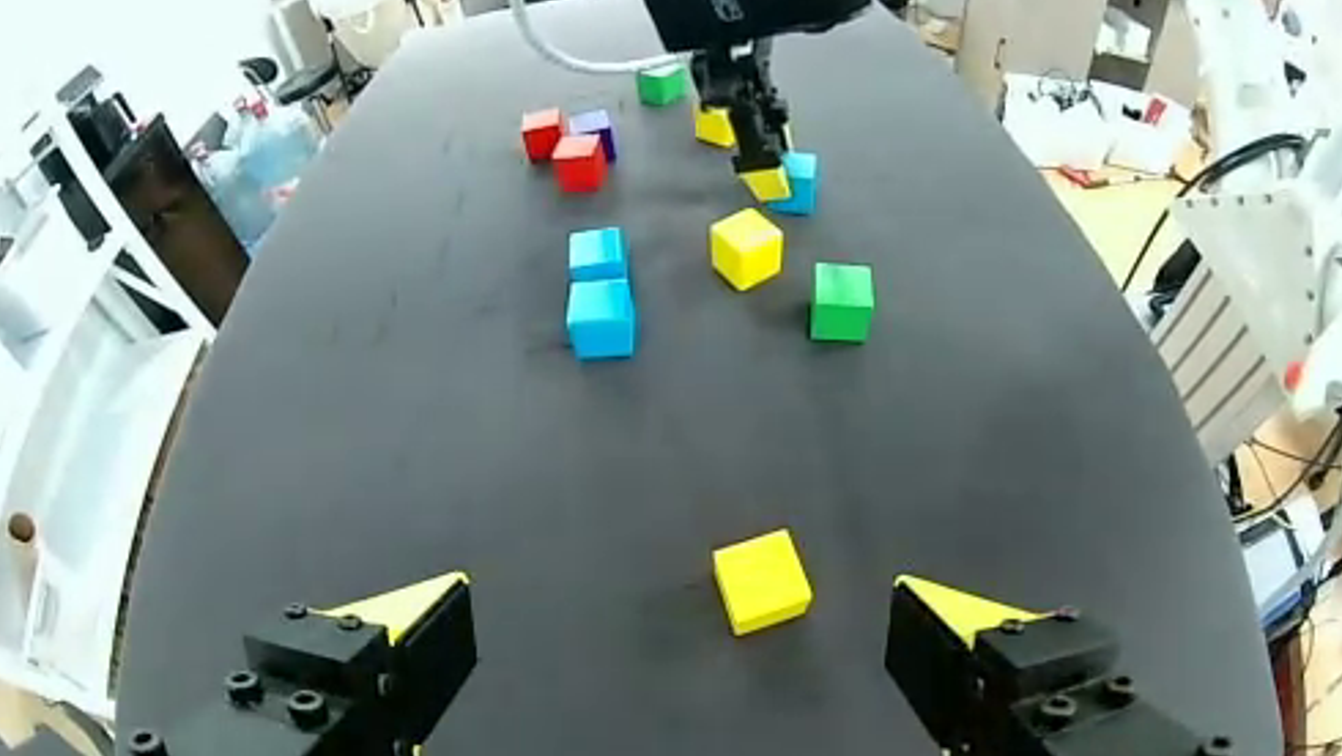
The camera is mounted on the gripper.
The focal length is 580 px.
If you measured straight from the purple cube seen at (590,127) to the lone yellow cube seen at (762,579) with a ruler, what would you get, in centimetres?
34.1 centimeters
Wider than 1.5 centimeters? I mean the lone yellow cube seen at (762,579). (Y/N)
Y
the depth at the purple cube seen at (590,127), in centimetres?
40.2 centimeters
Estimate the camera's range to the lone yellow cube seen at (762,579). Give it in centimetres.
20.5 centimeters
